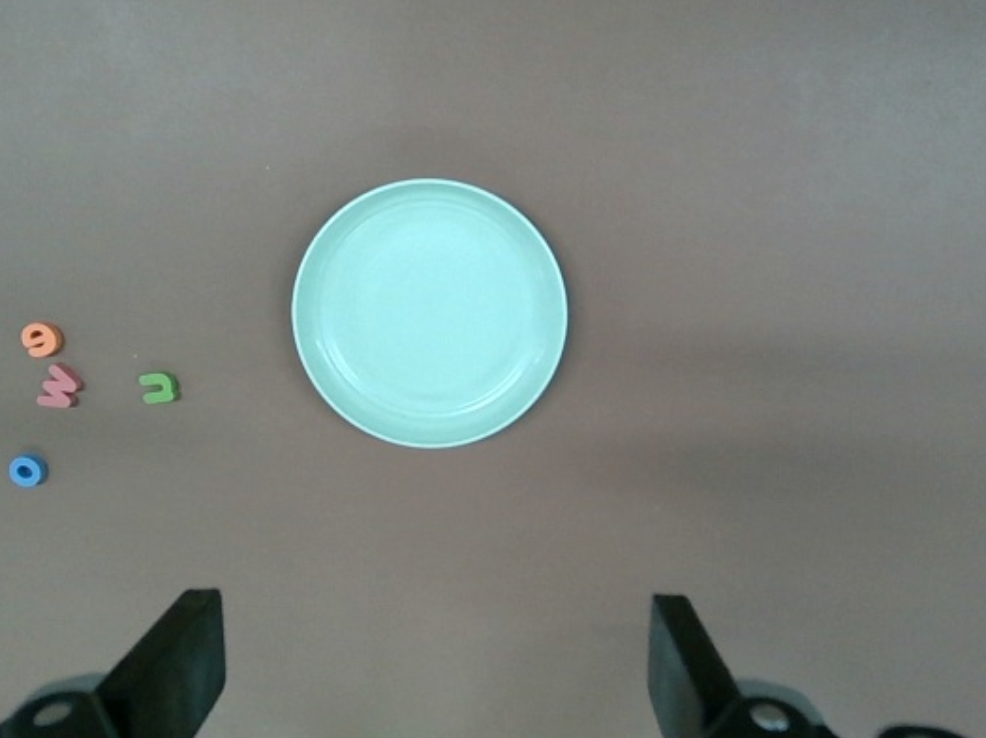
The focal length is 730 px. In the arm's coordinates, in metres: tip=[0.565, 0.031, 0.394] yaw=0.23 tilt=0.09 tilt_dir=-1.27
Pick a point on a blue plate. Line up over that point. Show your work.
Blue plate: pixel (431, 292)
Going straight down, the gripper lands at: (467, 319)
Gap right in the picture ≈ -0.027 m
Gap up in the picture ≈ 0.021 m
Picture right, in the arm's axes = (cos(yaw), sin(yaw)) = (cos(0.23), sin(0.23)) = (0.974, 0.228)
Picture up, in the arm's axes = (-sin(yaw), cos(yaw)) = (-0.228, 0.974)
Move = gap right × picture right + gap up × picture up = -0.027 × (0.974, 0.228) + 0.021 × (-0.228, 0.974) = (-0.031, 0.014) m
Goal = tip + move = (0.565, 0.031) + (-0.031, 0.014) = (0.534, 0.045) m
Length of the move = √((-0.031)² + 0.014²) = 0.034 m
Lined up before the move (within 0.02 m)? 0.034 ≥ 0.02, so no
